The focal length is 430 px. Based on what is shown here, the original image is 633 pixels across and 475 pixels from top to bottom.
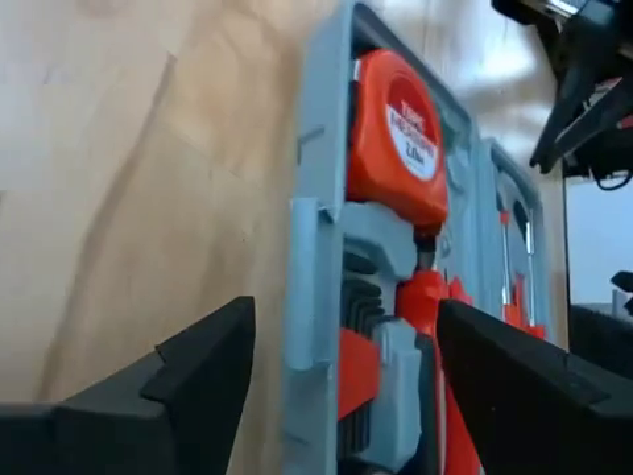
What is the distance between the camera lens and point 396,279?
0.496 feet

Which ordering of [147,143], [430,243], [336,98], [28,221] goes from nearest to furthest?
1. [28,221]
2. [147,143]
3. [336,98]
4. [430,243]

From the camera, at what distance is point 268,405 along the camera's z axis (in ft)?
0.418

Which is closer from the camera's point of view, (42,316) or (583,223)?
(42,316)

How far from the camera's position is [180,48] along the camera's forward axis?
0.115 meters

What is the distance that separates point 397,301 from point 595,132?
0.570 ft

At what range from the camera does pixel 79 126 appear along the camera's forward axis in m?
0.093

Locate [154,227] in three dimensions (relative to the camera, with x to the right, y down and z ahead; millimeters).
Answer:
(-40, -2, 105)

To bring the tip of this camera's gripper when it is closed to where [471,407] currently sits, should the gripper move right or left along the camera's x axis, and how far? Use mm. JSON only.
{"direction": "right", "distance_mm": 24}

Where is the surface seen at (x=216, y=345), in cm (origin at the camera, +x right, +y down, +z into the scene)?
(-1.8, 2.0, 7.7)

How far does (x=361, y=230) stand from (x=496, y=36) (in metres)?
0.288

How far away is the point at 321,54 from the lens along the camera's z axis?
0.148 meters

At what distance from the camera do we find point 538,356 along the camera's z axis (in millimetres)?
73

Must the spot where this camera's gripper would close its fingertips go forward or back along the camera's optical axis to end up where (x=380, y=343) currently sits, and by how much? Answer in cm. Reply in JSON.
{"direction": "forward", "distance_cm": 2.6}

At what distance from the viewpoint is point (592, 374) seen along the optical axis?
0.067 meters

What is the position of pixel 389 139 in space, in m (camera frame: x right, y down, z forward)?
(0.025, -0.033, 0.146)

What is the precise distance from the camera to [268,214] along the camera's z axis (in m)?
0.135

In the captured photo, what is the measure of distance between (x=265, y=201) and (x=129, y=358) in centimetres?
6.0

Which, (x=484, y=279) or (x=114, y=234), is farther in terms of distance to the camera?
(x=484, y=279)

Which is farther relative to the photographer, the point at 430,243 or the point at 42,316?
the point at 430,243

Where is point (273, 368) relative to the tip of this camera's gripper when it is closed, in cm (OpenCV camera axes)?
(-2.1, 2.0, 2.0)

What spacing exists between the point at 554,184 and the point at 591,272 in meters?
2.802

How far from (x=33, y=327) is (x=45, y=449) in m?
0.058

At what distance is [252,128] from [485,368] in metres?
0.094

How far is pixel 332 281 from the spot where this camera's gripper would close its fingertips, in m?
0.012

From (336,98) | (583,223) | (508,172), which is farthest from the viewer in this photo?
(583,223)

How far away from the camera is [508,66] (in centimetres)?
35.6
